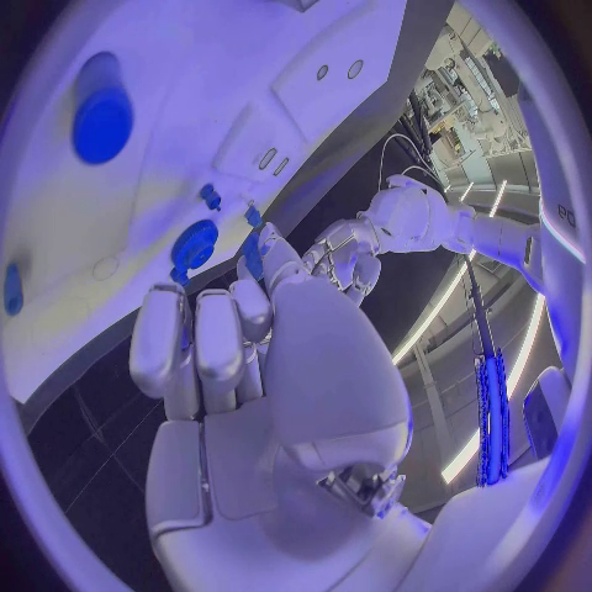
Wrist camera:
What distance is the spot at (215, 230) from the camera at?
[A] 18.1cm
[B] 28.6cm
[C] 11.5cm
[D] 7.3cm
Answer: A
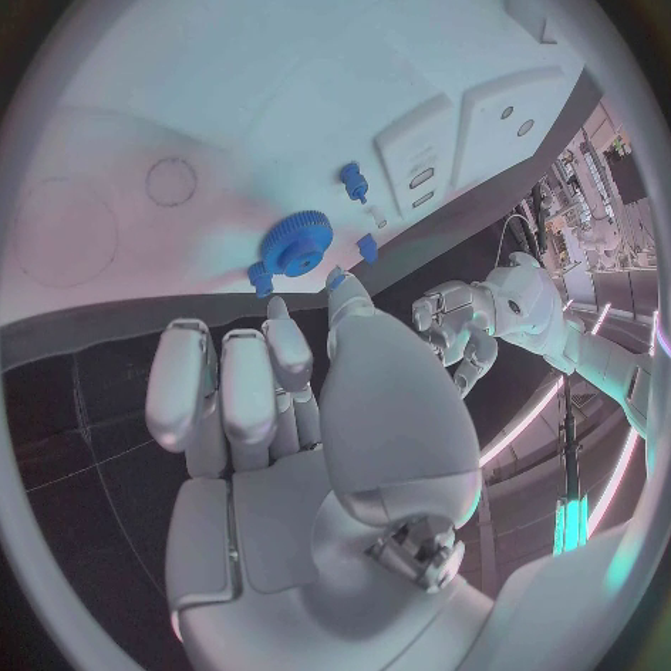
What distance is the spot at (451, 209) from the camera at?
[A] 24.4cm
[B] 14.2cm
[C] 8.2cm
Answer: A
